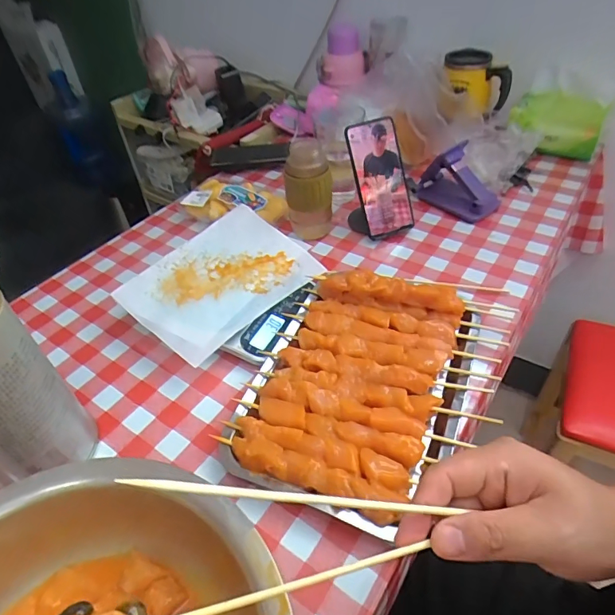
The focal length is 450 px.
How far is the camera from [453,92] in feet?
2.122

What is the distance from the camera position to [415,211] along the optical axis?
26.30 inches

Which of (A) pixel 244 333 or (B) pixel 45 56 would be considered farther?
(B) pixel 45 56

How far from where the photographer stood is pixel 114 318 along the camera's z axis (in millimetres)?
605

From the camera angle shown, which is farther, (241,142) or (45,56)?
(45,56)

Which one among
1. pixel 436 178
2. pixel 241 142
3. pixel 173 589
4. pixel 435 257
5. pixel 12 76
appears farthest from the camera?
pixel 12 76

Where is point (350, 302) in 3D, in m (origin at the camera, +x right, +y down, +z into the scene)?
(0.051, -0.006, 0.537)

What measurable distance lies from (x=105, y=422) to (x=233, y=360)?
5.91 inches

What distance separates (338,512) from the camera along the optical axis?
14.63 inches

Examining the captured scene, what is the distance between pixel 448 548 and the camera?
0.830 ft

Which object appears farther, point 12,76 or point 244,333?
point 12,76

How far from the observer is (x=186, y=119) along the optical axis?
1033mm

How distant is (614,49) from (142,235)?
2.414 ft

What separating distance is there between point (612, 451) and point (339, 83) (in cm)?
74.6

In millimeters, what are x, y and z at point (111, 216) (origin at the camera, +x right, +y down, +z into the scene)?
(-666, -311, 1524)

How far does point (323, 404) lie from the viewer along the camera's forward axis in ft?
1.446

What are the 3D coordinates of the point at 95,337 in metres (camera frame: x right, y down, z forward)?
(-0.273, 0.038, 0.575)

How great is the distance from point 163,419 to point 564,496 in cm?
37.1

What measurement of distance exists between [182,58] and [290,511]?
108.2 cm

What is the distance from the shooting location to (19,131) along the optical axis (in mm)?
1524

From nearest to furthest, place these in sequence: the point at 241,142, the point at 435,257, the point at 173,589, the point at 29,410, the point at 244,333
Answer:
the point at 173,589 → the point at 29,410 → the point at 244,333 → the point at 435,257 → the point at 241,142

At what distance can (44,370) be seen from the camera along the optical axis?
377 mm

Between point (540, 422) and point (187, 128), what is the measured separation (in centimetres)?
106.4
